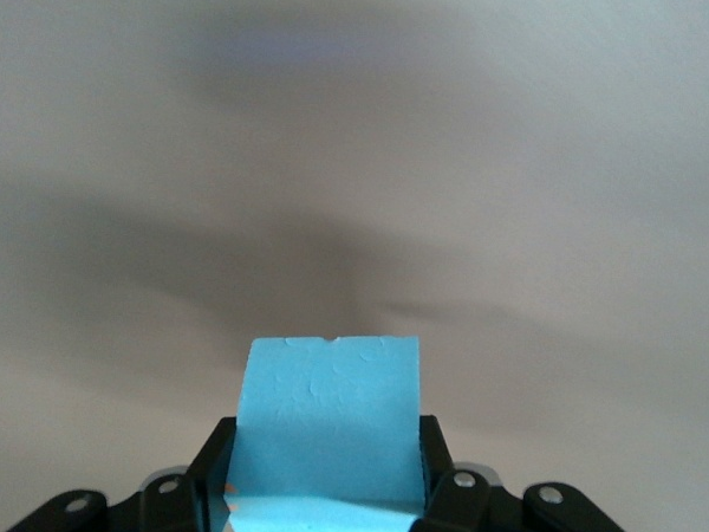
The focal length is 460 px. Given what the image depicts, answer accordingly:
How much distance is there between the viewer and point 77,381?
0.950ft

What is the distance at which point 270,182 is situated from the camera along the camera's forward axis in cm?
20.2

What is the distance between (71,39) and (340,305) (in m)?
0.16

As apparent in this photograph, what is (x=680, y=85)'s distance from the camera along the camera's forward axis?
15.9 centimetres

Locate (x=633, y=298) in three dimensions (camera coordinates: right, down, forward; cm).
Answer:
(12.6, 1.5, 20.4)

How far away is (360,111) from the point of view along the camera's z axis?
0.592 feet

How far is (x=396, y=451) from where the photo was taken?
13.4cm

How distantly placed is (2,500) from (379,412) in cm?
40.5

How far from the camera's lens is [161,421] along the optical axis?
11.73 inches

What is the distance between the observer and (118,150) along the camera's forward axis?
204 mm

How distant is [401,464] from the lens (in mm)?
131

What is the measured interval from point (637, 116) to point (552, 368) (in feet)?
0.41

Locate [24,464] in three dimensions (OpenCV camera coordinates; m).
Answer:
(-0.251, 0.150, 0.347)

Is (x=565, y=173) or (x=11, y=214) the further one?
(x=11, y=214)

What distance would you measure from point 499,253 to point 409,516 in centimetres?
11.9

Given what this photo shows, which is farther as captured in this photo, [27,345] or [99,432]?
[99,432]

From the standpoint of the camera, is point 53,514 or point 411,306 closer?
point 53,514

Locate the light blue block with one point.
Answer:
[330,423]
